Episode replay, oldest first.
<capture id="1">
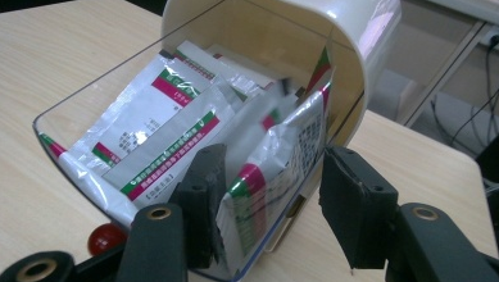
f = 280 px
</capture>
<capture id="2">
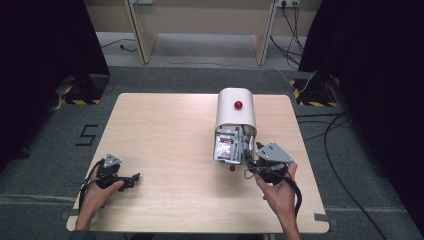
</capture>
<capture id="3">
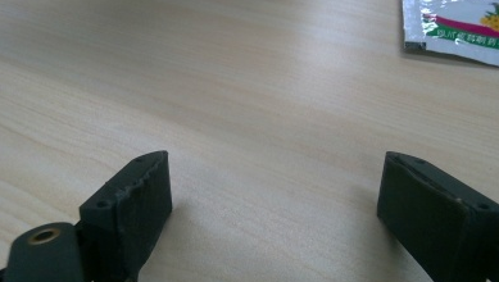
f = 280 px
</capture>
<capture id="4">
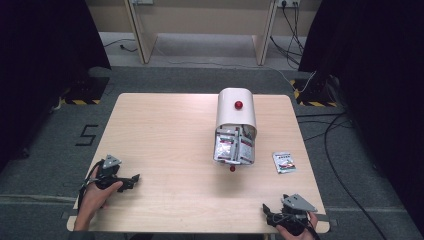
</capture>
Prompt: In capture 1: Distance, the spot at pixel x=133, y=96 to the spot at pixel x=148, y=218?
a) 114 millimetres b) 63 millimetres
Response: a) 114 millimetres

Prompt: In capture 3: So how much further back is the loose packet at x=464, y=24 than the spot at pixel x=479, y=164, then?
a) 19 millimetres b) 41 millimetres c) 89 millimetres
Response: b) 41 millimetres

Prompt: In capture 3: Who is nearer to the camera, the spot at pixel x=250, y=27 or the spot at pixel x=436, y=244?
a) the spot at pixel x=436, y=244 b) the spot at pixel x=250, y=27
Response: a) the spot at pixel x=436, y=244

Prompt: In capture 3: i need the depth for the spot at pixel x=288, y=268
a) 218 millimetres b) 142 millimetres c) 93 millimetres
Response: c) 93 millimetres

